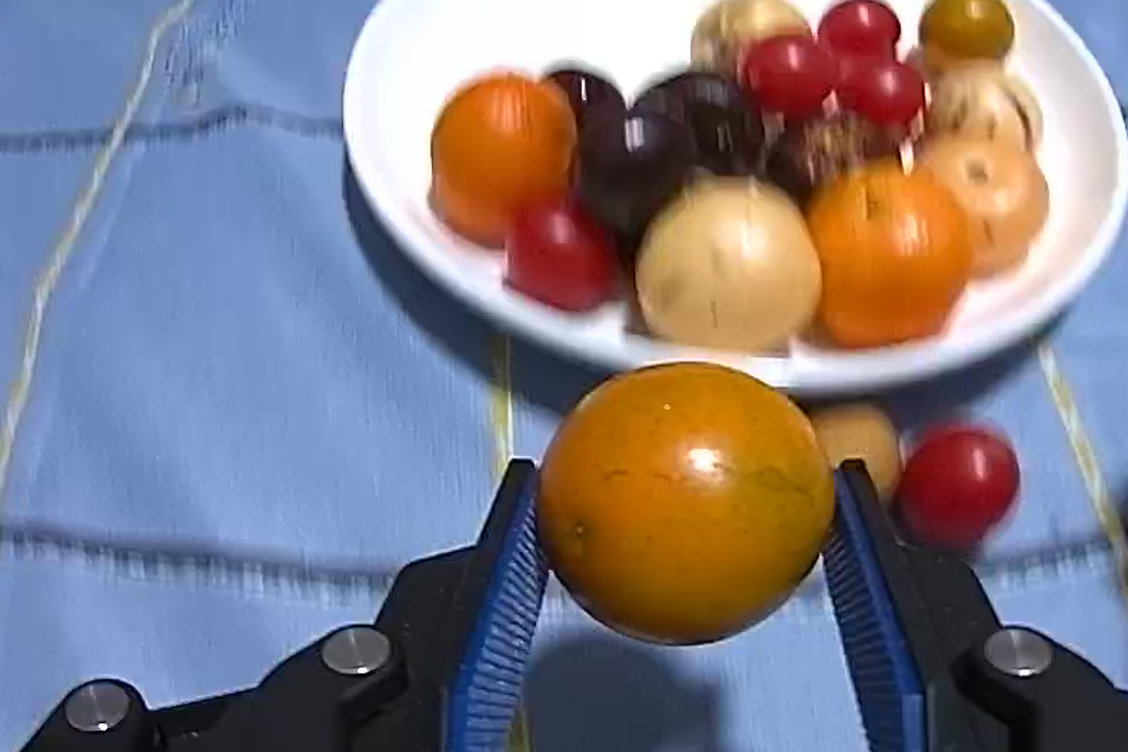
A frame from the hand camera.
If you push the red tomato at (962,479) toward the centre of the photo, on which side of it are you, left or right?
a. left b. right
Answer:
b. right
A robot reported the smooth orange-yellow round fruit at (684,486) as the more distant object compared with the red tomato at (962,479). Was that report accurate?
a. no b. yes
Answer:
a. no
